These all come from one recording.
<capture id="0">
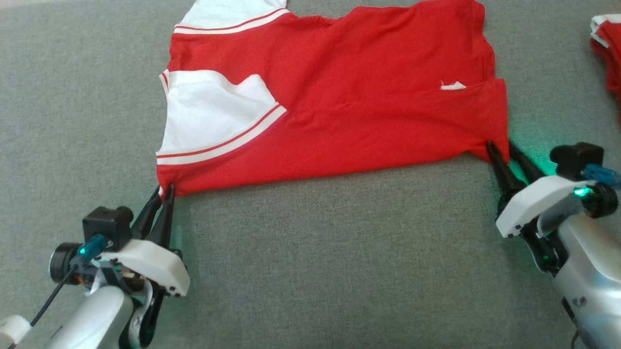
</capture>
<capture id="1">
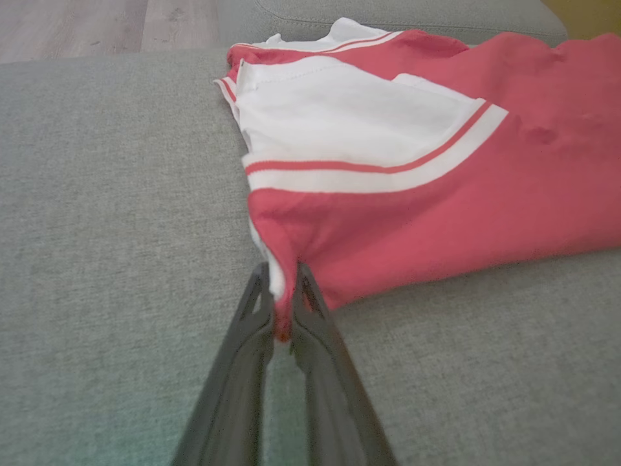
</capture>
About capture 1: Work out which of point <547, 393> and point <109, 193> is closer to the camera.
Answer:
point <547, 393>
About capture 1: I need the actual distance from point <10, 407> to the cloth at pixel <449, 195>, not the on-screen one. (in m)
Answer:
0.184 meters
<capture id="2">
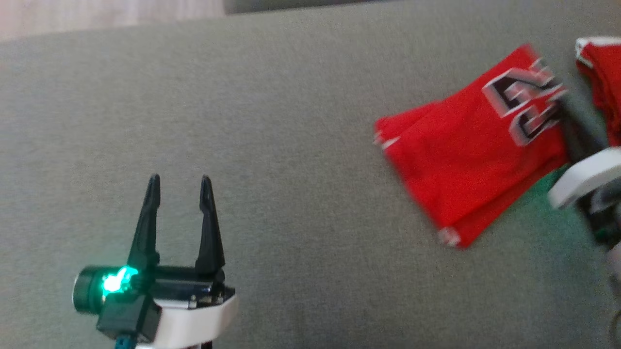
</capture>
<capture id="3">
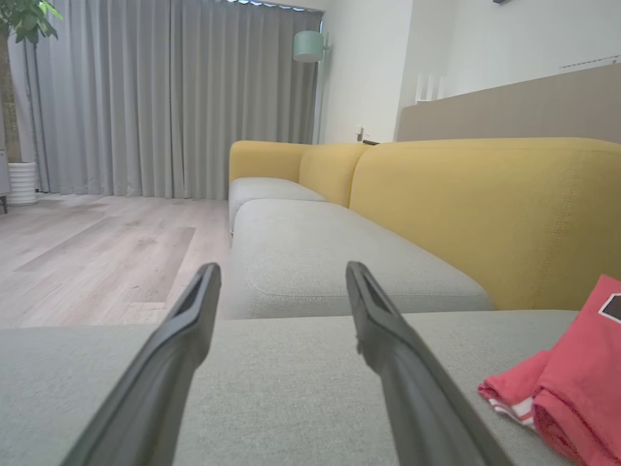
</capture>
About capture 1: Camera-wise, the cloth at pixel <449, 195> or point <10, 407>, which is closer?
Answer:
point <10, 407>
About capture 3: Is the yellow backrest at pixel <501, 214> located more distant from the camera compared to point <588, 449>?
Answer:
yes
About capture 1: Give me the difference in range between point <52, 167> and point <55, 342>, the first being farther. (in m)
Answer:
0.047 meters
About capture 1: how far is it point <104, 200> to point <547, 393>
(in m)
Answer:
0.195 meters
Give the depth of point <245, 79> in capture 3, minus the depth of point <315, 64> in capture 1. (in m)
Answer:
3.144 meters
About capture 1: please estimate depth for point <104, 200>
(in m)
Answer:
0.136 meters
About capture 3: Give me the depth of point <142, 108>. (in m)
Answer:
3.147 meters
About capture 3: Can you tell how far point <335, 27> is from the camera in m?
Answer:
2.971 meters
